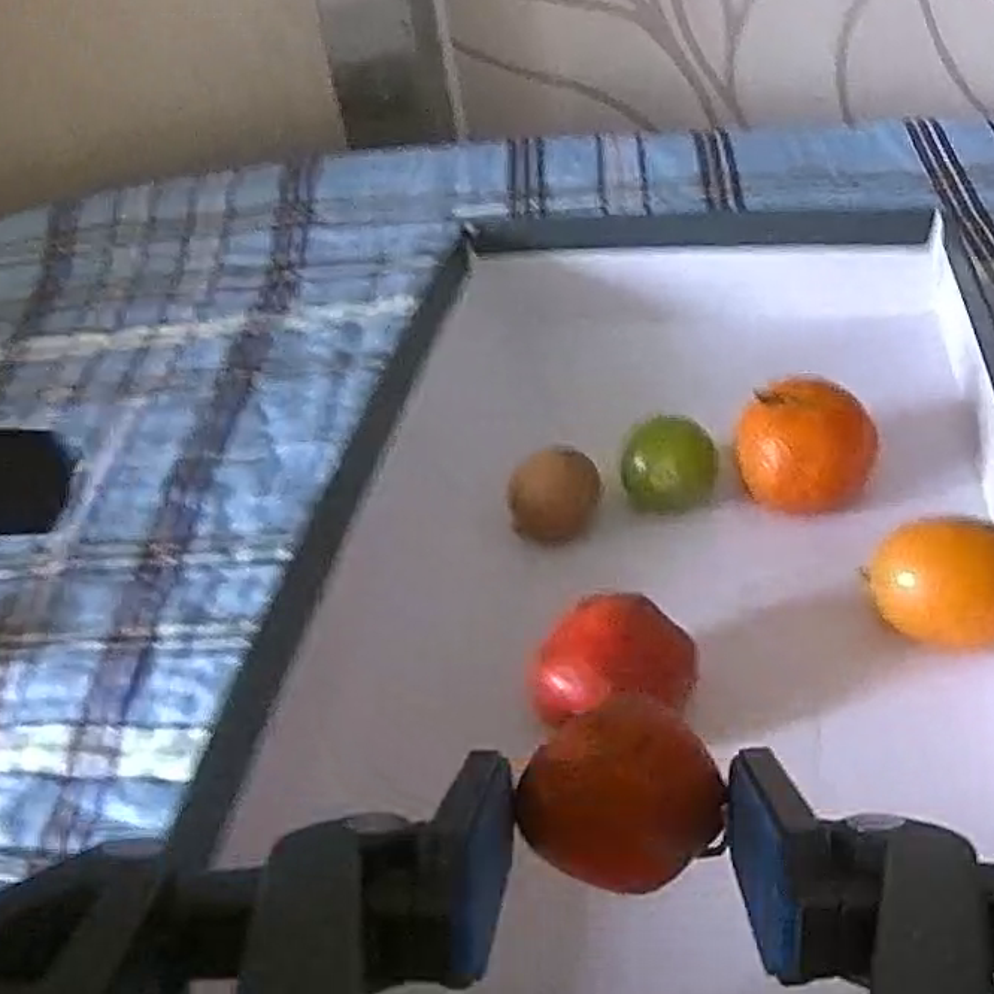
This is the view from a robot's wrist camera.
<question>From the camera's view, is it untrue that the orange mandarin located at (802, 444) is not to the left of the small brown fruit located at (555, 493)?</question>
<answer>no</answer>
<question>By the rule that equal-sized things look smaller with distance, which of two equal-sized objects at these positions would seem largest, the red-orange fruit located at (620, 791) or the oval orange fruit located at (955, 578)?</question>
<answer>the red-orange fruit</answer>
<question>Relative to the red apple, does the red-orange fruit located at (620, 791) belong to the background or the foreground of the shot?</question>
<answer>the foreground</answer>
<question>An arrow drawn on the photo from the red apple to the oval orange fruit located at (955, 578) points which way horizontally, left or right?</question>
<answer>right</answer>
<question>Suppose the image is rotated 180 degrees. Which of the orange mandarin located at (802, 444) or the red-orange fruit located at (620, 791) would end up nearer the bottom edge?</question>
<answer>the orange mandarin</answer>
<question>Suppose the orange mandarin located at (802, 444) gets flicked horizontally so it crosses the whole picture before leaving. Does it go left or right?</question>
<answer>left</answer>
